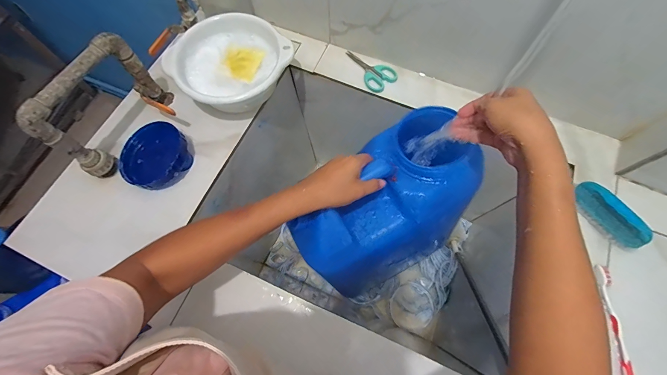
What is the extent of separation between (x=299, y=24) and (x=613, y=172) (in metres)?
0.673

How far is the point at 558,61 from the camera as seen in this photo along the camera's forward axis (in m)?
0.484

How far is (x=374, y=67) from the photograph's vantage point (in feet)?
2.048

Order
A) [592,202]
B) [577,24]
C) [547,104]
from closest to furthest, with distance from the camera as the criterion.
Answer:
[577,24] → [592,202] → [547,104]

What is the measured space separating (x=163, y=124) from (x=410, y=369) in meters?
0.586

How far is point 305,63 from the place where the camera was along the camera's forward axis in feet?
2.098

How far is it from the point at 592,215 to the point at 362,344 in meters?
0.432

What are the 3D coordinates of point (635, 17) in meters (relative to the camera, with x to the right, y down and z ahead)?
(0.408, -0.230, 0.406)

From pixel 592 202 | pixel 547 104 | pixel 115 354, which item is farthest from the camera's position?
pixel 547 104

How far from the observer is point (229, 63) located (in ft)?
1.904

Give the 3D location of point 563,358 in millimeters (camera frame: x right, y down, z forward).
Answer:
(177, 132, 231)

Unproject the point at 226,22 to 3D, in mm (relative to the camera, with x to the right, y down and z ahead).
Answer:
(-212, -326, 593)

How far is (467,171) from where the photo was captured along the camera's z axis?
447mm

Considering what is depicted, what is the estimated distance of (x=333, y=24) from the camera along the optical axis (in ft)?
2.008

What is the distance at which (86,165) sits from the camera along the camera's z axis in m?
0.509

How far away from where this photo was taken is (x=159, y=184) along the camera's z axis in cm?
52.3

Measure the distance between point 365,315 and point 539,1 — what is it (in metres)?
0.774

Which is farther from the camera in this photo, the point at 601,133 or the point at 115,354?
the point at 601,133

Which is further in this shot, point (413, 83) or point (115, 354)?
point (413, 83)

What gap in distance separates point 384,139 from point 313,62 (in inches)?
10.92

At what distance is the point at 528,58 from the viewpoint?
498 millimetres

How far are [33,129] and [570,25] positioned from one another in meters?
0.781
